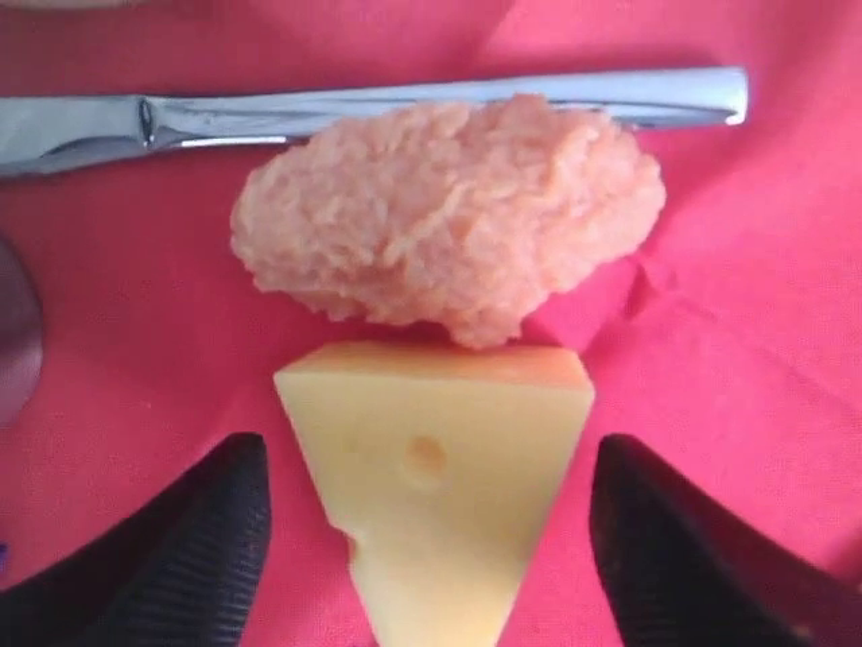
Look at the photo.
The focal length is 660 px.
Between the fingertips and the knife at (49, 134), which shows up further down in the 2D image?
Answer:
the fingertips
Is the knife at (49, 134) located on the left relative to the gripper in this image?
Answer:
yep
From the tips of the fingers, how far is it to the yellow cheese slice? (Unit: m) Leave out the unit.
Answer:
0.017
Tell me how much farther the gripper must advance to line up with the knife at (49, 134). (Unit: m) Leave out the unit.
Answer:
0.038
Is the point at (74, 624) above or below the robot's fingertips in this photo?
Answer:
below
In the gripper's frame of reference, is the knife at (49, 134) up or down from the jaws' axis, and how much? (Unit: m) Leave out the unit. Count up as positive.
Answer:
0.057
